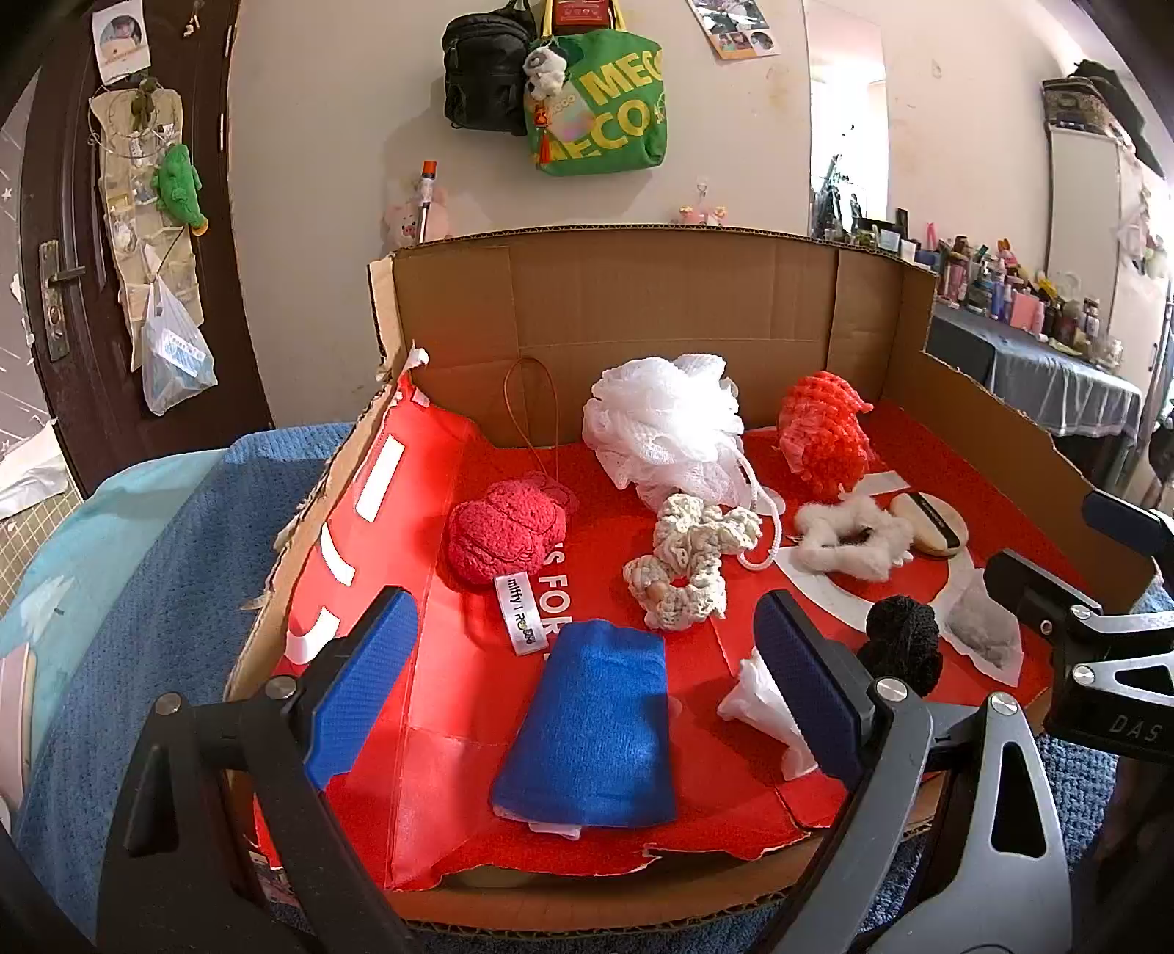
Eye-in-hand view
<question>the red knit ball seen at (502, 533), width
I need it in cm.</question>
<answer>5.5 cm</answer>
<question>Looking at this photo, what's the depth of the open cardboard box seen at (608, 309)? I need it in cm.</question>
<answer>25.1 cm</answer>
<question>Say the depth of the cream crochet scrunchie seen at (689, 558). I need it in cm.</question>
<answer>17.2 cm</answer>
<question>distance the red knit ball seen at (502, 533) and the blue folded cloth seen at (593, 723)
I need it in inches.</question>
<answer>3.4 in</answer>
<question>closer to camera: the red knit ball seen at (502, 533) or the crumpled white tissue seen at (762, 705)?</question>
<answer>the crumpled white tissue</answer>
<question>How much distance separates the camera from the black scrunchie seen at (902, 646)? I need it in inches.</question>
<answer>4.7 in</answer>
